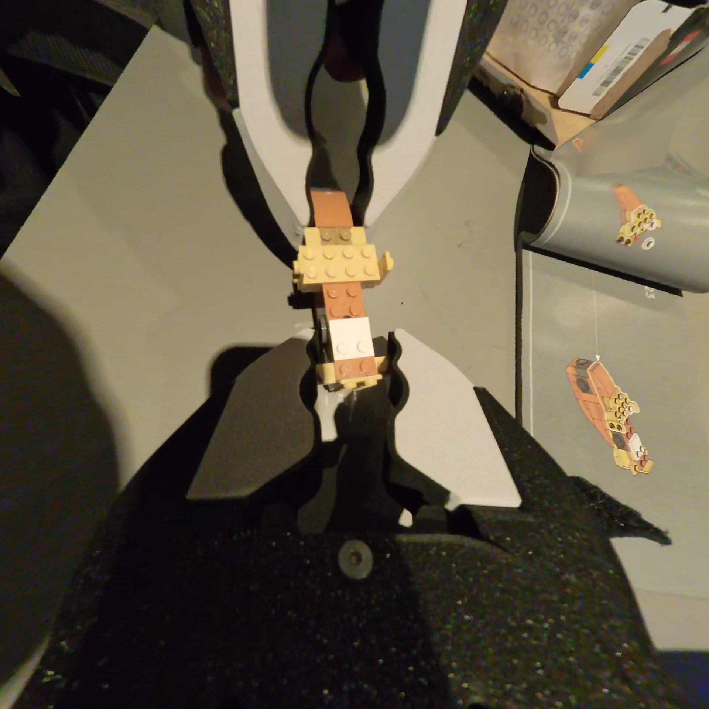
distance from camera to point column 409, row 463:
0.070 m.
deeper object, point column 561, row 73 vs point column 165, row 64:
Point column 561, row 73.
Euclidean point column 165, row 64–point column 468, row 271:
0.231 m.
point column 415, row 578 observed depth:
0.047 m.
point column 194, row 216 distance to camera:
0.162 m.
